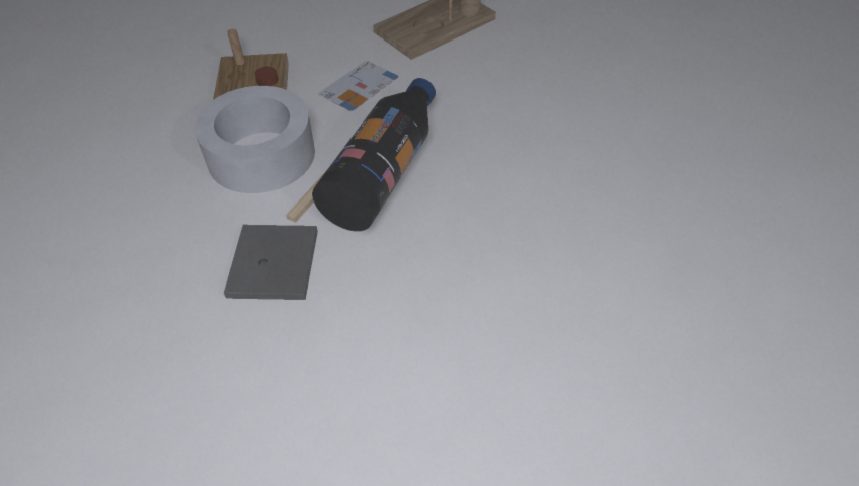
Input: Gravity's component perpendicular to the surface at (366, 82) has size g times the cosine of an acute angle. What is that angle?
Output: 0 deg.
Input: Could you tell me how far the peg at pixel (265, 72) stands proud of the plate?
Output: 0.01 m.
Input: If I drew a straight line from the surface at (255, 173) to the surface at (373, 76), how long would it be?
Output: 0.22 m.
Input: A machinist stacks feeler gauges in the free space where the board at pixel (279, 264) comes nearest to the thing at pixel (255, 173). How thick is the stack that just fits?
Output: 0.05 m.
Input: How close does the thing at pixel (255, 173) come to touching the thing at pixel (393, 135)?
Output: 0.04 m.
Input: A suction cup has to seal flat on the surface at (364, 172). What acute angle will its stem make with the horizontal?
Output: 65 deg.
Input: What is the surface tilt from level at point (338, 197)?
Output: 90 deg.
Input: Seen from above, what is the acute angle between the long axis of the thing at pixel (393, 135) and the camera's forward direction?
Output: 23 deg.
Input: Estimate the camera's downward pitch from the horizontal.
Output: 50 deg.
